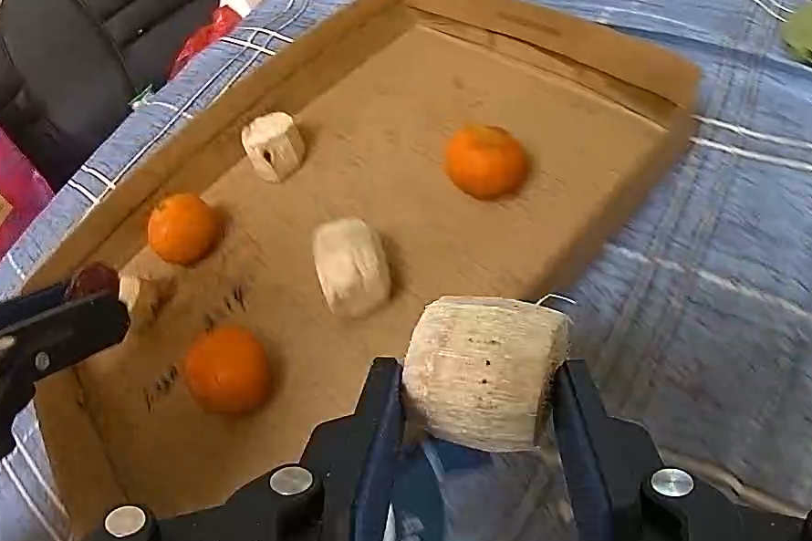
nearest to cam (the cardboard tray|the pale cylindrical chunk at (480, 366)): pale cylindrical chunk
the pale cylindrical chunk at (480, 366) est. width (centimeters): 3.1
